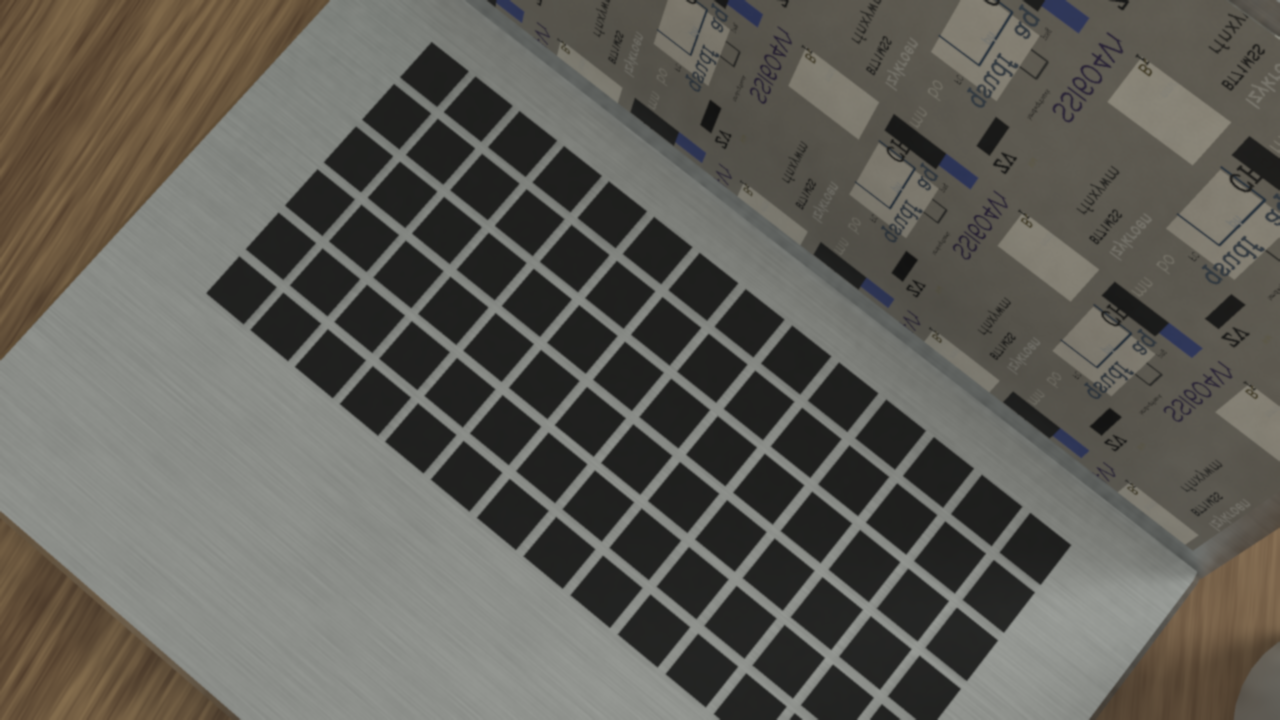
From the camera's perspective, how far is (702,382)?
1.858 feet

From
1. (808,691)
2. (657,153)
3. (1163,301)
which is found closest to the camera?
(1163,301)

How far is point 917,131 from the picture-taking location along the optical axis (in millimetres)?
491

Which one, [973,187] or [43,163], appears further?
[43,163]

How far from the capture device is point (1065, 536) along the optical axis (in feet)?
1.83

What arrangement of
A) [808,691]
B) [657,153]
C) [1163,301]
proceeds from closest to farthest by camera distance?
1. [1163,301]
2. [808,691]
3. [657,153]

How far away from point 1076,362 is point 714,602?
0.13 m

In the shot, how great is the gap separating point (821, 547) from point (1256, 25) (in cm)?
22.5

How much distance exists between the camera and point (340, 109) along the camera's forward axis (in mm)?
586

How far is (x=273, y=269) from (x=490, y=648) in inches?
5.52

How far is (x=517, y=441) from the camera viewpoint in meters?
0.56

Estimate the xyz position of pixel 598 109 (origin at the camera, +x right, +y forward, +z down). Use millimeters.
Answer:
(-14, 586, -82)

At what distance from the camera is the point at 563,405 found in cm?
56.6

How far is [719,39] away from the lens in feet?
1.70

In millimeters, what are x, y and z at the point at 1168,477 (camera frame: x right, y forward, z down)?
(157, 529, 35)

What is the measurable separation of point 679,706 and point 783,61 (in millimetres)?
197

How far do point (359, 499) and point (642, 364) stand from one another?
99 mm

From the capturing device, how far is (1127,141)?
0.44 metres

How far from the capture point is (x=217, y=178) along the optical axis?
0.58 metres

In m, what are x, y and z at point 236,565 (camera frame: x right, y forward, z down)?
(-0.126, 0.555, 0.064)

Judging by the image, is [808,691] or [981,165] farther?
[808,691]

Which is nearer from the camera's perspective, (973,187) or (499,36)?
(973,187)

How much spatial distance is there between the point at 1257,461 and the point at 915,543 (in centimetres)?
10.9
